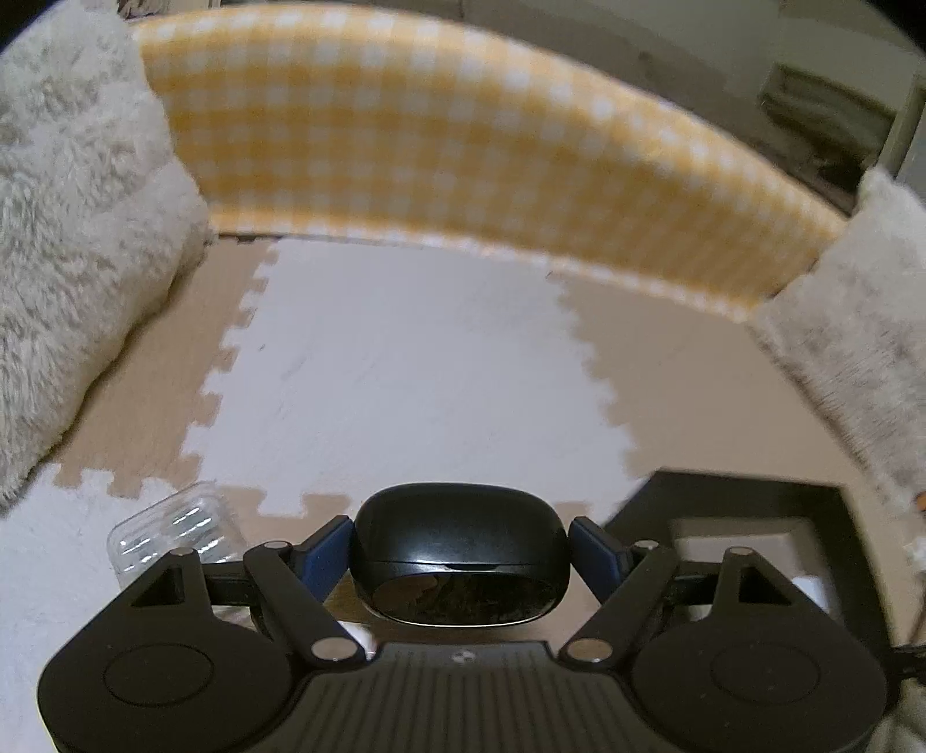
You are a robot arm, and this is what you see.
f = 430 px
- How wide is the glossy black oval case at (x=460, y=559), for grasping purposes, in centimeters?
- 6.9cm
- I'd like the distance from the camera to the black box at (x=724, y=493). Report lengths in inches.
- 8.5in
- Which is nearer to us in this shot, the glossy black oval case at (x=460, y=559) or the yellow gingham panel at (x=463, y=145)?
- the glossy black oval case
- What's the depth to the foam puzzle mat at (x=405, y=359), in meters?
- 0.306m
